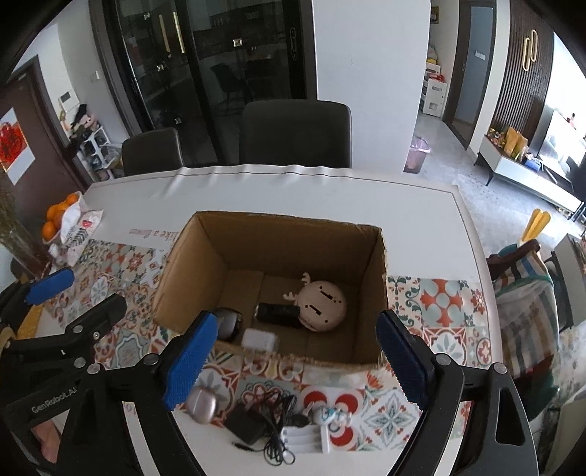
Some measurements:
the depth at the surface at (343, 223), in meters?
about 0.24 m
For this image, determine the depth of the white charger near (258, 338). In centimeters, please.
about 28 cm
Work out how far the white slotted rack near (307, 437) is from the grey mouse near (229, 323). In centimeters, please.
about 20 cm
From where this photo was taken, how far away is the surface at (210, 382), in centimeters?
about 28 cm
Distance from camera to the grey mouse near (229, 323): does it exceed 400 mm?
no
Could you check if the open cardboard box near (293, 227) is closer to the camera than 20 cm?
no
